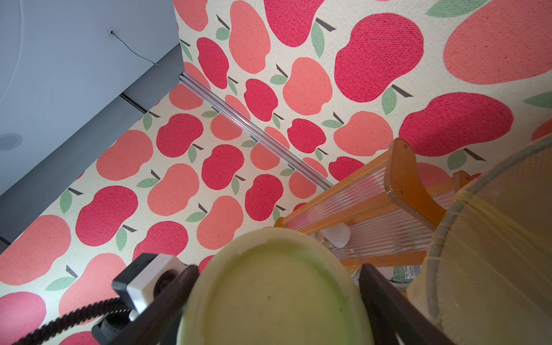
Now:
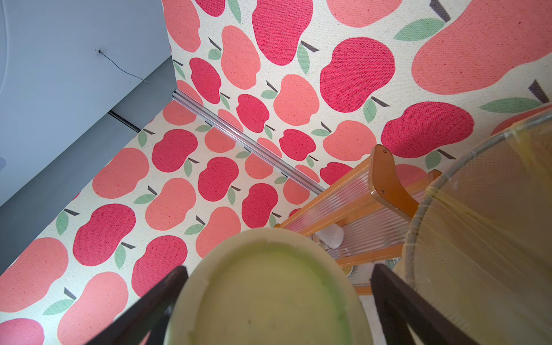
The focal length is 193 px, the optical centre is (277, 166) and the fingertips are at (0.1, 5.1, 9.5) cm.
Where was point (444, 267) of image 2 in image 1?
[475, 290]
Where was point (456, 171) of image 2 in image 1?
[499, 174]
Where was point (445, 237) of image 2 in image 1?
[478, 253]
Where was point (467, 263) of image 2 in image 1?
[504, 287]
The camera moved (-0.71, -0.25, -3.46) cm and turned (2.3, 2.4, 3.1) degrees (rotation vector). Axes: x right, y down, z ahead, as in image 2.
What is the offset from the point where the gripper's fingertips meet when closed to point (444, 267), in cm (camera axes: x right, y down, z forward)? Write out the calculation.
Same point in image 1: (475, 290)
Lens distortion: small
With the camera's turn undone = (475, 290) rotated by (-2.3, -2.4, -3.1) degrees = (470, 285)
Shift in x = 470 − 444 = 26 px
Pixels from centre = 470 − 277 = 193 px
Depth = (focal length × move right − pixels from centre × move ahead) ÷ shift = (193 × (-0.71) − 193 × (-3.46)) ÷ 26 = (-137.03 − (-667.78)) ÷ 26 = 530.75 ÷ 26 = 20.4 cm
Right of the camera ≈ 17.7 cm
Down from the camera ≈ 10.0 cm
From the fingertips = (right, down, depth) − fingertips = (17.7, 10.0, 20.4) − (0.1, 5.1, 9.5) = (17.6, 4.9, 10.9) cm
Is that point where the fingertips would close? no
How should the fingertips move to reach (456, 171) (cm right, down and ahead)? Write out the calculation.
Same point in image 1: (499, 174)
Lens distortion: small
With the camera's turn undone = (499, 174) rotated by (-2.3, -2.4, -3.1) degrees = (482, 170)
Shift in x = 482 − 456 = 26 px
Pixels from centre = 482 − 277 = 205 px
Depth = (focal length × move right − pixels from centre × move ahead) ÷ shift = (193 × (-0.71) − 205 × (-3.46)) ÷ 26 = (-137.03 − (-709.3)) ÷ 26 = 572.27 ÷ 26 = 22.0 cm
Right of the camera = (x − centre x) × depth ÷ focal length = (456 − 277) × 22.0 ÷ 193 = 20.4 cm
Down from the camera = (y − centre y) × depth ÷ focal length = (171 − 166) × 22.0 ÷ 193 = 0.6 cm
From the fingertips = (right, down, depth) − fingertips = (20.4, 0.6, 22.0) − (0.1, 5.1, 9.5) = (20.3, -4.5, 12.5) cm
Is that point where the fingertips would close? no
